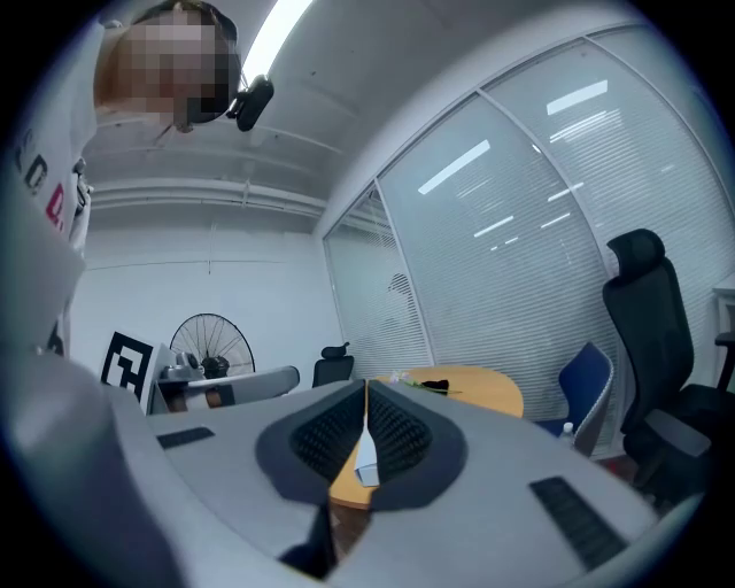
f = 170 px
Of the point at [299, 284] and the point at [515, 345], the one in front from the camera's view is the point at [515, 345].
The point at [347, 361] is at a depth of 151cm.
Looking through the camera, the point at [341, 283] is about 197cm away.
